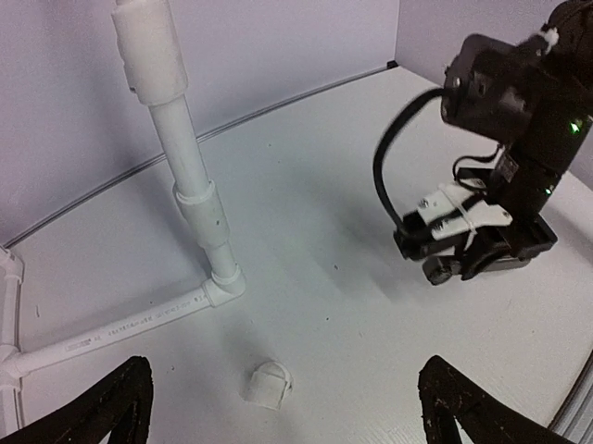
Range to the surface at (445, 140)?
536 millimeters

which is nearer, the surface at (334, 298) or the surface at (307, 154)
the surface at (334, 298)

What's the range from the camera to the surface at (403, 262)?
383 millimeters

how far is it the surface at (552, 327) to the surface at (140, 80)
501 millimeters

